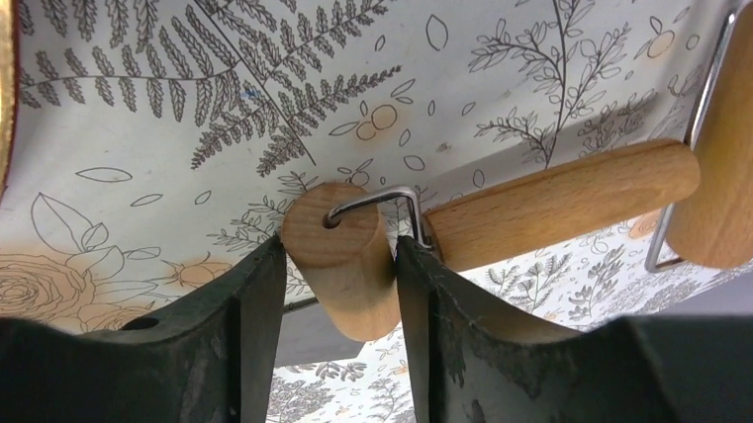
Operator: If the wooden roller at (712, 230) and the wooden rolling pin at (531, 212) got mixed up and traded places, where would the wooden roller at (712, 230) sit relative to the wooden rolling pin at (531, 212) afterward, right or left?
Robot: left
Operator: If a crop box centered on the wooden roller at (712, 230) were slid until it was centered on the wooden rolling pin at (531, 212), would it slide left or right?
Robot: left
